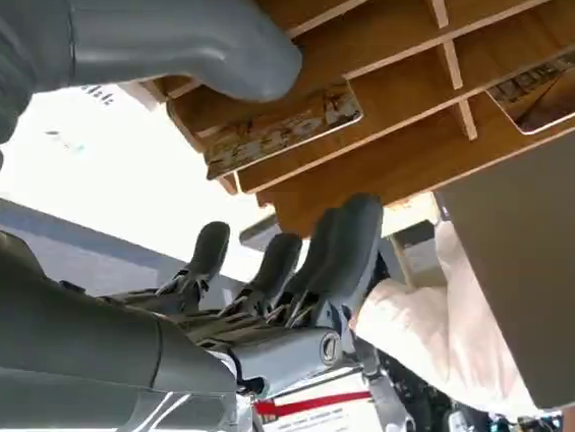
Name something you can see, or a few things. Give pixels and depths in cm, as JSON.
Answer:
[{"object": "patterned card", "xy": [280, 131], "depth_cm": 15.6}]

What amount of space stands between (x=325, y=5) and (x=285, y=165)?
0.215 feet

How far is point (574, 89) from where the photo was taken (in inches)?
5.88

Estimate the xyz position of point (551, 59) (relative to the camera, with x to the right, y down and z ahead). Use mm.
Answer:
(99, -59, 162)

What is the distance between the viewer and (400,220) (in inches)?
23.64

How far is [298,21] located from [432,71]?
0.06 m

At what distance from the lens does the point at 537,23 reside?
0.551 ft

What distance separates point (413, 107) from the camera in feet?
0.57

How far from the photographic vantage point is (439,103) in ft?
0.56

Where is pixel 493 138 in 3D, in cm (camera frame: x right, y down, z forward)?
(8.8, -3.3, 18.7)

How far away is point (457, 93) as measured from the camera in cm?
17.0

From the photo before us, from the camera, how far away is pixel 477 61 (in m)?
0.17

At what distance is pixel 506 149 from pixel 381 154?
0.176ft

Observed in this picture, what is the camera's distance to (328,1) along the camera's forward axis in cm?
14.2

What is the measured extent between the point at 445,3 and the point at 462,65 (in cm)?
2.9
